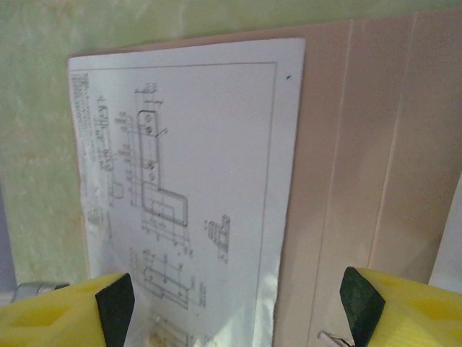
Operator question: how far should I jog the arm left/right and up/down to center on the bare folder card at (362,144) (inches)?
1.9 inches right and 1.4 inches up, then it's aligned.
Give the along-axis distance from the fingertip plane to the bare folder card at (362,144). (in inches)
1.4 inches from the fingertips.
